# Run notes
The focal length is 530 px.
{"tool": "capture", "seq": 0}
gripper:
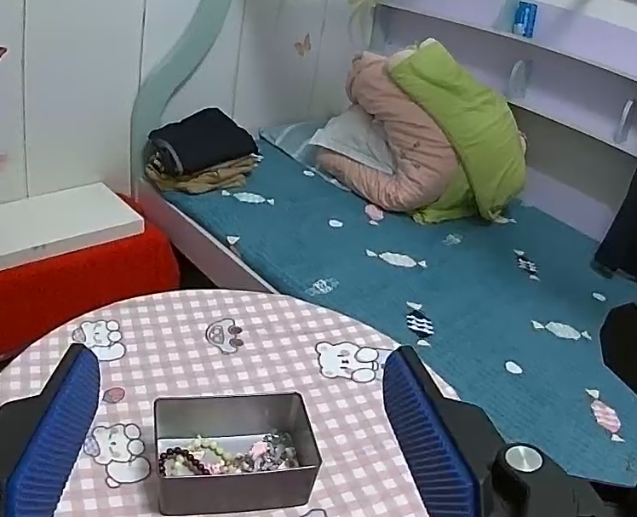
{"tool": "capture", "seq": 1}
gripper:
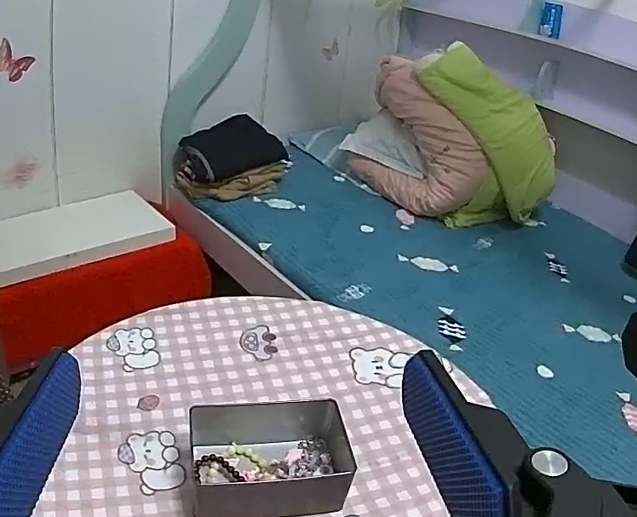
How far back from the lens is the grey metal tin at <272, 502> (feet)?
1.4
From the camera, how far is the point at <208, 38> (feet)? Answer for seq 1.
5.2
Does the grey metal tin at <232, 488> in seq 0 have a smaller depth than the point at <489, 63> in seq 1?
Yes.
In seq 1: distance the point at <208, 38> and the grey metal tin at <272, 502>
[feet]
5.0
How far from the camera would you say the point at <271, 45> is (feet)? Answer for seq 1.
5.8
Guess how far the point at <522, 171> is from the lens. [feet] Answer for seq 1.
5.2
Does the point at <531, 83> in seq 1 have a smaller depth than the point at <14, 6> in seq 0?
No.
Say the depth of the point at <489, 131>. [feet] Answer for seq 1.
5.1
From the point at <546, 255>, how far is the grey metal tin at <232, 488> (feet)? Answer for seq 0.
4.8
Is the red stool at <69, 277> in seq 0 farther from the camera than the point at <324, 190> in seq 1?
No.
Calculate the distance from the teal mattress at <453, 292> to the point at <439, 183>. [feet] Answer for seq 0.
1.3
